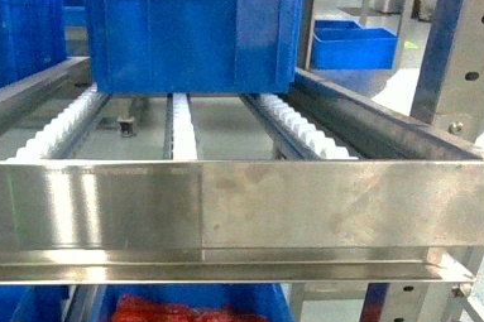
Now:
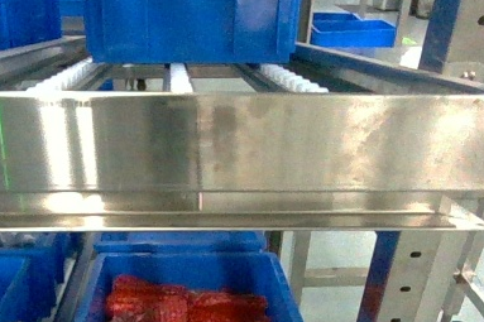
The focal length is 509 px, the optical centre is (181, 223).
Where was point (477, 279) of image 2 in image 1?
[474, 293]
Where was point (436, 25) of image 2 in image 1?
[426, 76]
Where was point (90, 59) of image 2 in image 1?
[95, 88]
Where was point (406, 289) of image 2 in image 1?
[399, 321]
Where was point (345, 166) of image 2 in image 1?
[337, 225]
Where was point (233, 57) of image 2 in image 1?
[233, 87]
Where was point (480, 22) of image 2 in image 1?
[468, 77]
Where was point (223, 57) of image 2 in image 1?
[223, 87]
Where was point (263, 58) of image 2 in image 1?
[263, 88]
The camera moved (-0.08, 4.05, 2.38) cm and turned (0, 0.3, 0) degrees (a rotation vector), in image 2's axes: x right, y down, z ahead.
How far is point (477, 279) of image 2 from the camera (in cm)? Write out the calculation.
In image 1: (474, 293)
Lens distortion: small
Without the rotation = (474, 293) rotated by (0, -0.3, 0) degrees = (470, 293)
Shift in y = 293 − 279 = 14 px
Pixels from centre = 293 − 223 = 70 px
Depth = (focal length × move down − pixels from centre × move ahead) ÷ shift = (509 × 4.05 − 70 × 2.38) ÷ 14 = (2061.45 − 166.6) ÷ 14 = 1894.85 ÷ 14 = 135.3 cm
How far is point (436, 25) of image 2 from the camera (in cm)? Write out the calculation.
In image 1: (426, 76)
Lens distortion: small
Without the rotation = (426, 76) rotated by (0, -0.3, 0) degrees = (423, 76)
Shift in y = 76 − 25 = 51 px
Pixels from centre = 76 − 223 = -147 px
Depth = (focal length × move down − pixels from centre × move ahead) ÷ shift = (509 × 4.05 − (-147) × 2.38) ÷ 51 = (2061.45 − (-349.86)) ÷ 51 = 2411.31 ÷ 51 = 47.3 cm
